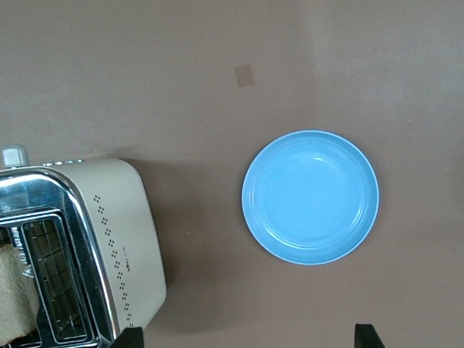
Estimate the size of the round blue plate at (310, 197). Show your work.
Actual span: about 20.0 cm
Edges: (241, 197), (379, 197)
Span in the image = 379 - 241 = 138 px
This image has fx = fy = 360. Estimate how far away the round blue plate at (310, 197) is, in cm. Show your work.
Distance = focal length * actual span / span in the image = 360 * 20.0 / 138 = 52.2 cm
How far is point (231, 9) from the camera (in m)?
0.50
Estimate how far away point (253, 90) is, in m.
0.51
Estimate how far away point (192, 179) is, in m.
0.54
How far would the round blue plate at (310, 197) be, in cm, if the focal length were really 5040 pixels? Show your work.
Distance = focal length * actual span / span in the image = 5040 * 20.0 / 138 = 730.4 cm
